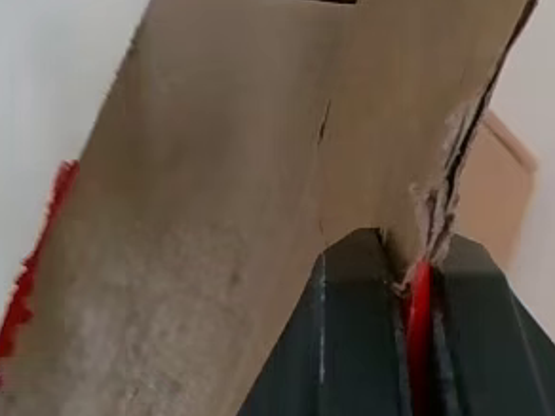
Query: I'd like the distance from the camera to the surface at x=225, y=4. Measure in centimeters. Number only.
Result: 15.2
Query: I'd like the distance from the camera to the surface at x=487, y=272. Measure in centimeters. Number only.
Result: 7.2
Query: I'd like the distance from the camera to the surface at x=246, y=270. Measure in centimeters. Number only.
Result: 13.0
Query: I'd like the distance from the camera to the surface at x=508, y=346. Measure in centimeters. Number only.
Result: 6.5
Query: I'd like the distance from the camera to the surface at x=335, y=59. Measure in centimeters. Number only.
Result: 13.7
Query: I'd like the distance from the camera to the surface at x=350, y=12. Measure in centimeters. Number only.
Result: 13.9
